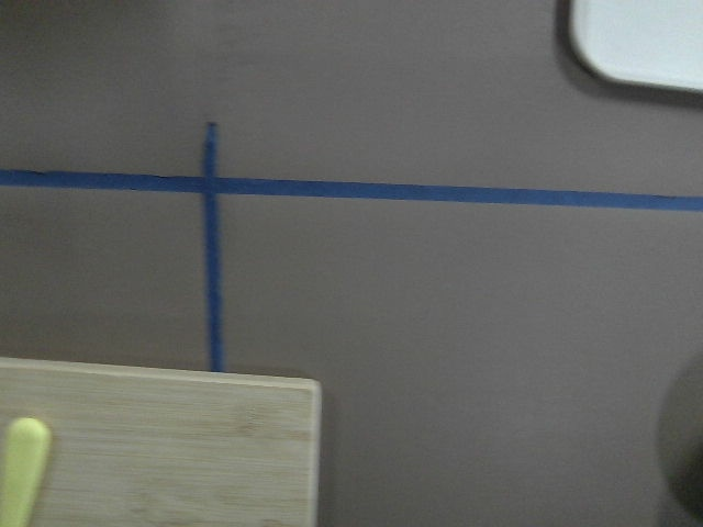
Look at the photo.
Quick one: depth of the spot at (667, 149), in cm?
roughly 34.6 cm
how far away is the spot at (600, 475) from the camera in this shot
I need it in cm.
roughly 35.6 cm
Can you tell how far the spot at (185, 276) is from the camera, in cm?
roughly 32.0 cm
